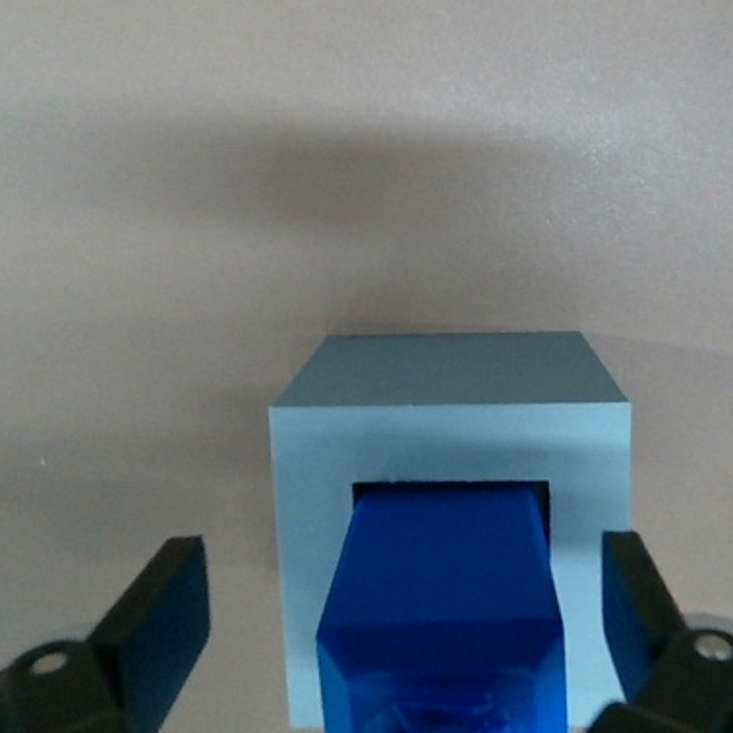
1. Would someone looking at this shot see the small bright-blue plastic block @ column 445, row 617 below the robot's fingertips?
yes
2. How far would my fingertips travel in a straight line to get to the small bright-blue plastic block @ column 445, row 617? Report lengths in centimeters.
2.5 cm
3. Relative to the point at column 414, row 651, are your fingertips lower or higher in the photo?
higher
